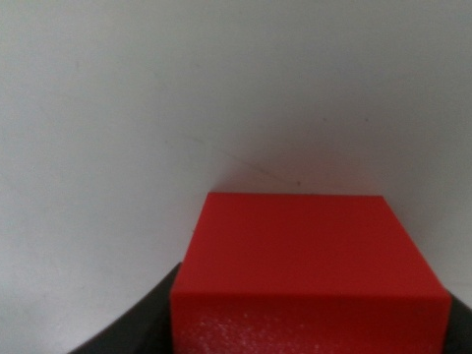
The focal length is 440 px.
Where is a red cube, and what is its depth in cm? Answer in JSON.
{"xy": [307, 279], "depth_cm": 8.6}
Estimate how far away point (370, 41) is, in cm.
11.6
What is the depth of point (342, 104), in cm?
12.1
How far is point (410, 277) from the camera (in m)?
0.090
